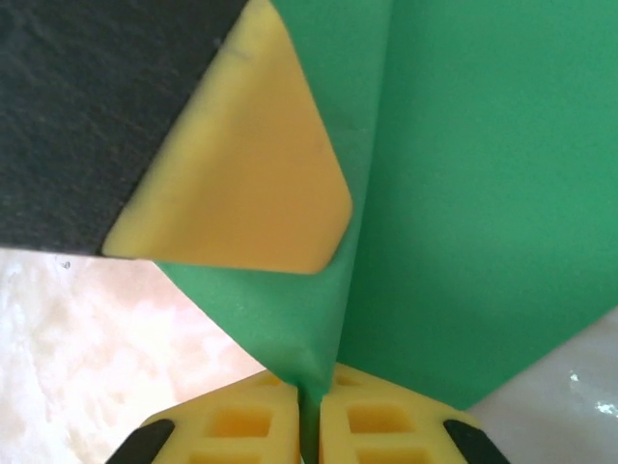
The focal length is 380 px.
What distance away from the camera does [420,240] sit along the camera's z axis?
103 mm

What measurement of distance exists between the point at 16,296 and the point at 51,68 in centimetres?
20.7

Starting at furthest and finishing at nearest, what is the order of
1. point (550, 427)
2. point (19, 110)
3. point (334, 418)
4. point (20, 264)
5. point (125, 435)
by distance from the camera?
point (20, 264) > point (125, 435) > point (550, 427) > point (334, 418) > point (19, 110)

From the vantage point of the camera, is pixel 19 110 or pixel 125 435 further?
pixel 125 435

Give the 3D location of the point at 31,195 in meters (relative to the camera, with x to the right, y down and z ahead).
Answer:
(-0.023, -0.003, 0.031)

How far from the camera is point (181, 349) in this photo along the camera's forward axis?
0.462 feet

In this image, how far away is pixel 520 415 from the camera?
9.4cm

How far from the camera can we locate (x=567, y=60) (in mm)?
93

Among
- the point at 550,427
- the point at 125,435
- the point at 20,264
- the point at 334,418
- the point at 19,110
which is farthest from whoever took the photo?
the point at 20,264

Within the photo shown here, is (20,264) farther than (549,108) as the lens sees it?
Yes

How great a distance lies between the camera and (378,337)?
0.106 meters

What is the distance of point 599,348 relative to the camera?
0.091 m

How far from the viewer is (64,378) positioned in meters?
0.163

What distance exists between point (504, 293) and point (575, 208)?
0.026m

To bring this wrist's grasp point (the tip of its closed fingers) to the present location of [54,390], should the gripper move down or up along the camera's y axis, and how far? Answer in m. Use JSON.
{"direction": "down", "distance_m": 0.032}

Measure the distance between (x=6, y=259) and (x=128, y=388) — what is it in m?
0.114

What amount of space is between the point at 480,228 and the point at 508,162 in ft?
0.060

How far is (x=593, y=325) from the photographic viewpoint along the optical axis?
0.092 metres

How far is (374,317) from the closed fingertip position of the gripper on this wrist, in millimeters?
25

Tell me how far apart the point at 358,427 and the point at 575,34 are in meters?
0.105

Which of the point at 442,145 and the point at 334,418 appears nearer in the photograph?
the point at 334,418

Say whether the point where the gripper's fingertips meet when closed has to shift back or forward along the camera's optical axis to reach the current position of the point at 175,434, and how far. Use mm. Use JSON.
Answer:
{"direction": "back", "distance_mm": 34}

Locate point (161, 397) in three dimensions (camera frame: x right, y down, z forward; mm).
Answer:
(-55, 60, 140)

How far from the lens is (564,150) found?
92mm

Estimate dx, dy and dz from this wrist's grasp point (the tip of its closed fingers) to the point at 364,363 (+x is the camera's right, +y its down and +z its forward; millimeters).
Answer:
(15, 1, 14)

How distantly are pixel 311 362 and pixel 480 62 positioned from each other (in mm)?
88

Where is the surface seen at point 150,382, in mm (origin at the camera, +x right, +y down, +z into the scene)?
(-61, 56, 144)
